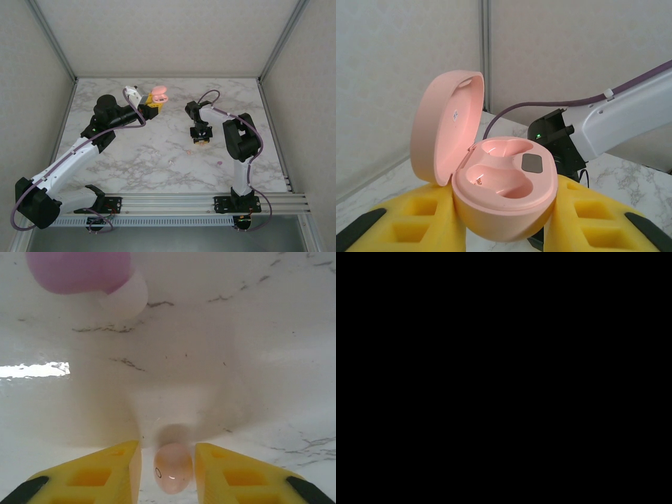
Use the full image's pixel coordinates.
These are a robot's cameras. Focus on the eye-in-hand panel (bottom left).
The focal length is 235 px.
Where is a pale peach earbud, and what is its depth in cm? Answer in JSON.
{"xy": [173, 469], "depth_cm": 9.0}
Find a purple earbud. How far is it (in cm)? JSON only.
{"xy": [80, 258], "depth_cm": 4.5}
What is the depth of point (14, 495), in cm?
5.5
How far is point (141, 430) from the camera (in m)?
0.09
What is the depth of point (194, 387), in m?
0.08
